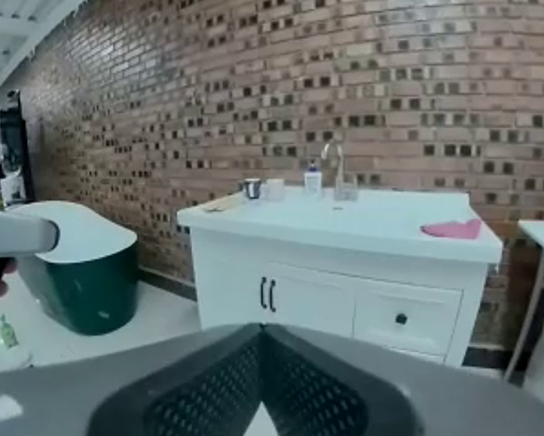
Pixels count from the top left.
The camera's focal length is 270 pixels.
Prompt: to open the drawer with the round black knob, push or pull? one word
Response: Pull

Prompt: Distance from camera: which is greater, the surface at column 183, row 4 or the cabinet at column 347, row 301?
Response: surface at column 183, row 4

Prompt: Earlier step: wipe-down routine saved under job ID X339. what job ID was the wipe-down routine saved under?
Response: Job ID X339

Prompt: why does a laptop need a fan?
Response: It moves hot air away from the chips so they don't overheat.

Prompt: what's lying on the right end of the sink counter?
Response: A pink cloth

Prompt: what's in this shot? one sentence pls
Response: A white sink cabinet with a faucet and a few items on top stands against a brick wall, with a green and white tub to the left.

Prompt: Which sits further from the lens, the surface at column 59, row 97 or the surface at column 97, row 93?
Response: surface at column 59, row 97

